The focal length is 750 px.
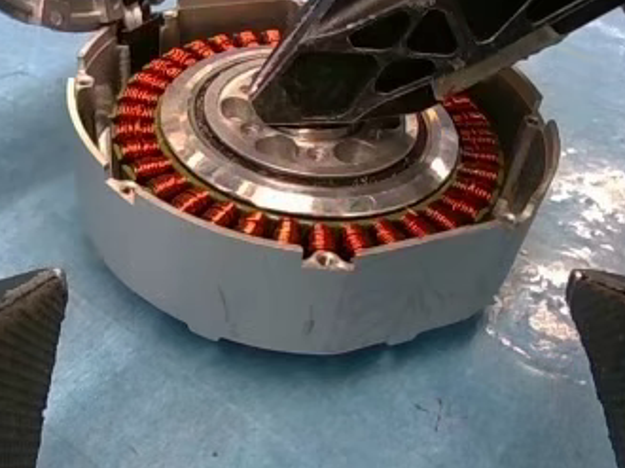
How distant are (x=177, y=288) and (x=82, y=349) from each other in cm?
2.2

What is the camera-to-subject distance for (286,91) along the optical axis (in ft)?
0.42

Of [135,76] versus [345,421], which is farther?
[135,76]

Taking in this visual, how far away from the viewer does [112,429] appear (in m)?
0.12

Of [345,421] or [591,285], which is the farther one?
[345,421]

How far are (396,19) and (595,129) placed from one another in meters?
0.12

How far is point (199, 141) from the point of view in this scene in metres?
0.13

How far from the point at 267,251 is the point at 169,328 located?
34mm

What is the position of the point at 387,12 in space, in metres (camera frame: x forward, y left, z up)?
(0.113, -0.011, 0.033)

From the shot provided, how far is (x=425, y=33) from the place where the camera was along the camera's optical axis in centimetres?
11.8

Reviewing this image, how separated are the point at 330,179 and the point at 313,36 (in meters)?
0.02

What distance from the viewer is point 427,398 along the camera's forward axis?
0.13 metres

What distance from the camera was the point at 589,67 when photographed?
0.24 metres

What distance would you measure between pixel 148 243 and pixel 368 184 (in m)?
0.04

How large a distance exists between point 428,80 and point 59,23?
0.228 feet

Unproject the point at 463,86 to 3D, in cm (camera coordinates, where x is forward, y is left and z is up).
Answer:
(12.4, -2.4, 2.4)

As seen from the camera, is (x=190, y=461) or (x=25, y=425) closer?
(x=25, y=425)

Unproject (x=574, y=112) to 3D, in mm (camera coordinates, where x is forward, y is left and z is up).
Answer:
(218, -74, 35)

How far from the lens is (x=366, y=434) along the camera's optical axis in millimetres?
126

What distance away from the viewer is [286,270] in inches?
4.52

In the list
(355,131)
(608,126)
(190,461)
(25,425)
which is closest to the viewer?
(25,425)

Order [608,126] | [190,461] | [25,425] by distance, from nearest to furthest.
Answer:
[25,425]
[190,461]
[608,126]

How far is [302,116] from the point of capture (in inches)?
5.20
